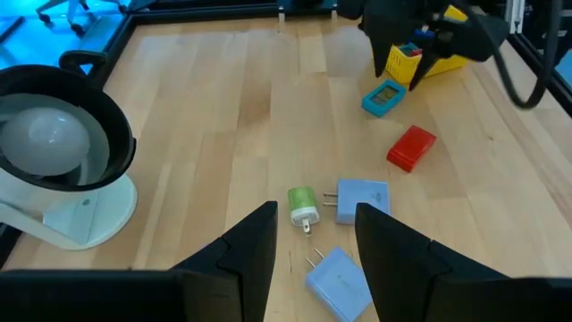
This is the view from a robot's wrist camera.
**Question:** Were the yellow tray @ (402, 63) exchanged with an item placed at the very middle of the picture, in which direction, left or right, would the item be carried?
**Answer:** right

**Question:** Reading the picture upward from its lower edge, which comes last, the red block @ (409, 148) or the blue block @ (336, 282)?
**Answer:** the red block

